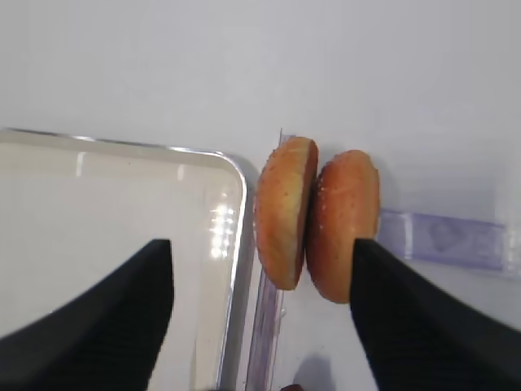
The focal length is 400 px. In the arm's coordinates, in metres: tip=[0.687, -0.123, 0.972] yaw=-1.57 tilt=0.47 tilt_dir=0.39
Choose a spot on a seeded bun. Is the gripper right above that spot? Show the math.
Seeded bun: at (343, 225)
Where the gripper would land: (289, 241)
Gap right in the image ≈ 0.027 m
Gap up in the image ≈ 0.008 m
Image right, in the arm's axes = (cos(yaw), sin(yaw)) = (cos(-1.57), sin(-1.57)) = (0.001, -1.000)
Image up, in the arm's axes = (-sin(yaw), cos(yaw)) = (1.000, 0.001)
Move = gap right · image right + gap up · image up = 0.027 · (0.001, -1.000) + 0.008 · (1.000, 0.001) = (0.008, -0.027) m
Target = tip + move = (0.687, -0.123) + (0.008, -0.027) = (0.695, -0.150) m
Distance to move = √(0.008² + (-0.027)²) = 0.028 m
Lined up (within 0.02 m)? 0.028 ≥ 0.02, so no
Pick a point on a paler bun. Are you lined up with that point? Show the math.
Paler bun: at (285, 212)
Where the gripper would land: (289, 241)
Gap right in the image ≈ -0.002 m
Gap up in the image ≈ 0.015 m
Image right, in the arm's axes = (cos(yaw), sin(yaw)) = (cos(-1.57), sin(-1.57)) = (0.001, -1.000)
Image up, in the arm's axes = (-sin(yaw), cos(yaw)) = (1.000, 0.001)
Move = gap right · image right + gap up · image up = -0.002 · (0.001, -1.000) + 0.015 · (1.000, 0.001) = (0.015, 0.002) m
Target = tip + move = (0.687, -0.123) + (0.015, 0.002) = (0.702, -0.121) m
Distance to move = √(0.015² + 0.002²) = 0.015 m
Lined up (within 0.02 m)? 0.015 < 0.02, so yes
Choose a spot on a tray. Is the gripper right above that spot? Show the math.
Tray: at (232, 244)
Where the gripper would land: (289, 241)
Gap right in the image ≈ -0.057 m
Gap up in the image ≈ -0.013 m
Image right, in the arm's axes = (cos(yaw), sin(yaw)) = (cos(-1.57), sin(-1.57)) = (0.001, -1.000)
Image up, in the arm's axes = (-sin(yaw), cos(yaw)) = (1.000, 0.001)
Move = gap right · image right + gap up · image up = -0.057 · (0.001, -1.000) + (-0.013) · (1.000, 0.001) = (-0.013, 0.057) m
Target = tip + move = (0.687, -0.123) + (-0.013, 0.057) = (0.674, -0.066) m
Distance to move = √((-0.013)² + 0.057²) = 0.058 m
Lined up (within 0.02 m)? 0.058 ≥ 0.02, so no
